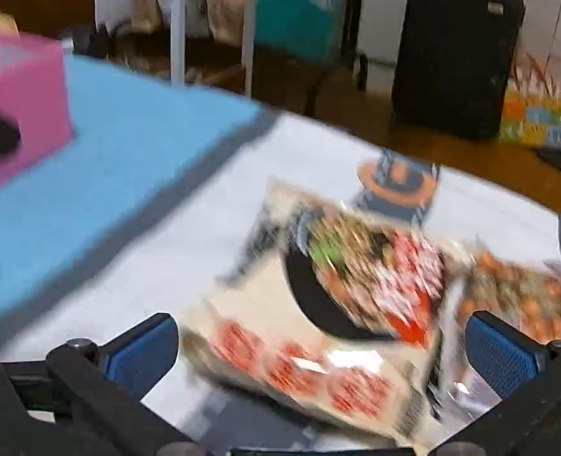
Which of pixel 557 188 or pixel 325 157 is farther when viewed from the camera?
pixel 557 188

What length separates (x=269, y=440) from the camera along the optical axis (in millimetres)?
250

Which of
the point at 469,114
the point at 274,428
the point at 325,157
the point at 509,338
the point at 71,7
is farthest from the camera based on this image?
the point at 469,114

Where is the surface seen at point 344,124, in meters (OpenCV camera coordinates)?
(0.209, -0.344, 1.544)

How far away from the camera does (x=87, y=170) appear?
461 millimetres

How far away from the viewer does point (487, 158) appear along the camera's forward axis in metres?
1.44

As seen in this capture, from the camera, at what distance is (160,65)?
180.3 cm

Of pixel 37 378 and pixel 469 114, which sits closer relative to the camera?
pixel 37 378

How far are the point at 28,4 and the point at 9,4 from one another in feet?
0.23

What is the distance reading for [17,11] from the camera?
110.2 centimetres

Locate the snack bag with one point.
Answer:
(327, 329)

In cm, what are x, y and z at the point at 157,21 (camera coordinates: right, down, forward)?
(-51.9, -83.6, 177.3)

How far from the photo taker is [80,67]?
679mm

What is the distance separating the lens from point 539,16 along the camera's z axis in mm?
1341

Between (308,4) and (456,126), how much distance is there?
0.64 m

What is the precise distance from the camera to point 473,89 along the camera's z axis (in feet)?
4.58

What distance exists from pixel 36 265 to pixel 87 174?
5.29 inches

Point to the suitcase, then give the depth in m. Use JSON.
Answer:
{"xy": [454, 51], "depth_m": 1.348}

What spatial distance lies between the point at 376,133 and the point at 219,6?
0.72 m
